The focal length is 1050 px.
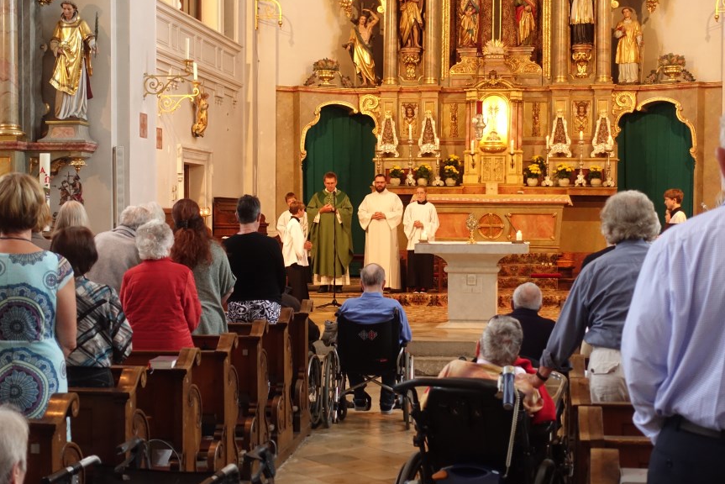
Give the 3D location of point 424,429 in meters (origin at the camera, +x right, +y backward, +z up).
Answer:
(0.25, -4.20, -0.75)

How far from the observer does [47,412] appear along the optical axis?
3.37 metres

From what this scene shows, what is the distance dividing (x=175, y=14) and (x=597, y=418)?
1054 centimetres

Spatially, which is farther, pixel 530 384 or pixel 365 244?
pixel 365 244

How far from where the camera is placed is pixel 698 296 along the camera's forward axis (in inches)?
94.0

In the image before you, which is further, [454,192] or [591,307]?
[454,192]

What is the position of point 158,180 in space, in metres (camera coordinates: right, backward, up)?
(-2.40, -12.36, 0.73)

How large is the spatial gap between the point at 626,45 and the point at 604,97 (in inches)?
36.5

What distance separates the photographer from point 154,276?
5.20 meters

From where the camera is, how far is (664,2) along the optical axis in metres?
16.8

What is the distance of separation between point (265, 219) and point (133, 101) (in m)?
5.78

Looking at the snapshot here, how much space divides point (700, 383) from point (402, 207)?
12396mm

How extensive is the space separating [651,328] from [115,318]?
242 centimetres

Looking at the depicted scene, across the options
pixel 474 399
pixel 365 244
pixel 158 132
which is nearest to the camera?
pixel 474 399

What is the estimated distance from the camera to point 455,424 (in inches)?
164

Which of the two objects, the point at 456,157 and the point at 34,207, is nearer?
the point at 34,207

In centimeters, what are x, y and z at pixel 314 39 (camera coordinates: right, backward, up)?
(-78, -1714, 331)

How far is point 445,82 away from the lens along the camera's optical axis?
662 inches

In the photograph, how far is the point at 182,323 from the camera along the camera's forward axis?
5.28m

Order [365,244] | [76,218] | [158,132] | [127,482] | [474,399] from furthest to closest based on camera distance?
1. [365,244]
2. [158,132]
3. [76,218]
4. [474,399]
5. [127,482]

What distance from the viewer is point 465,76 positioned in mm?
16592

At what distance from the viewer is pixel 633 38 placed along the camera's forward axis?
16432mm

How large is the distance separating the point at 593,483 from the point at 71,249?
2.23 metres
